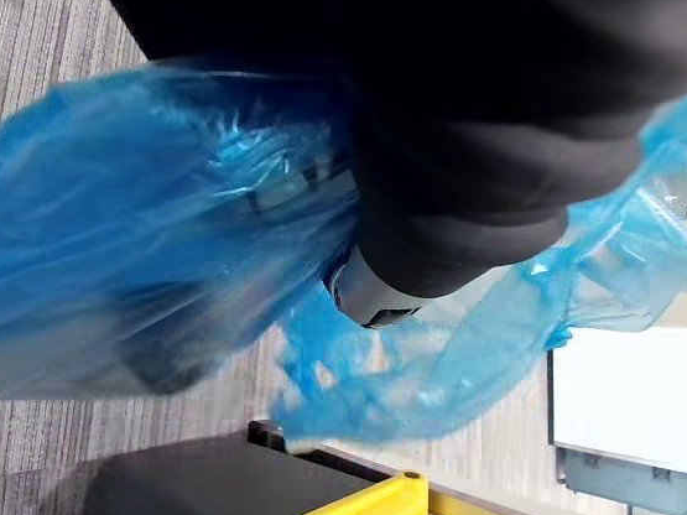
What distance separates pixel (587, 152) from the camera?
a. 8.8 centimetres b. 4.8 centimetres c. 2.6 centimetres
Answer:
b.
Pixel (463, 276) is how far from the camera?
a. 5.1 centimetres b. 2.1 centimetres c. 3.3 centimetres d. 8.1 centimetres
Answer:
d.
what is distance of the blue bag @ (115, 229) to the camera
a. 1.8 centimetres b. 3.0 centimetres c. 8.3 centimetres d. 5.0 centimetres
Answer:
c.
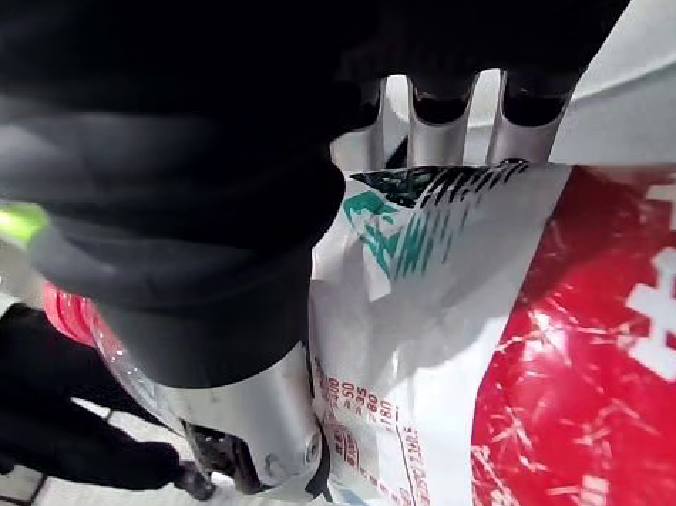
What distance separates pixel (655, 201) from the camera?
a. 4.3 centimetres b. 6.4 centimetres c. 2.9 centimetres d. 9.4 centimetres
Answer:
b.
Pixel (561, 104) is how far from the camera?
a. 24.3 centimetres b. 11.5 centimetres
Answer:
b.
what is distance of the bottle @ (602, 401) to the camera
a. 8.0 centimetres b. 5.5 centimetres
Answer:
b.
